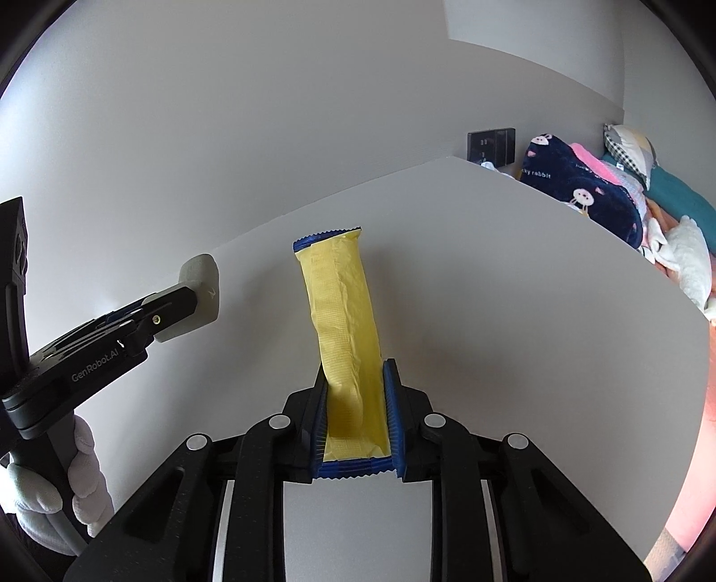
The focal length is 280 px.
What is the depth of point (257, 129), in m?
0.243
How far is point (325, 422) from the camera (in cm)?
9.2
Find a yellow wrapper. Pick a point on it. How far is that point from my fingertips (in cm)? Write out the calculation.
Where the fingertips would meet: at (359, 377), depth ≈ 12.9 cm
Yellow wrapper: at (341, 312), depth ≈ 12.0 cm
Forward = object depth − fingertip depth = 12.0 − 12.9 = -0.9 cm
Right of the fingertips ≈ -0.8 cm
Down from the fingertips ≈ -3.2 cm
Distance = √(forward² + right² + down²) = √((-0.9)² + (-0.8)² + (-3.2)²) = 3.4 cm
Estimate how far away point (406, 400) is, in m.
0.088
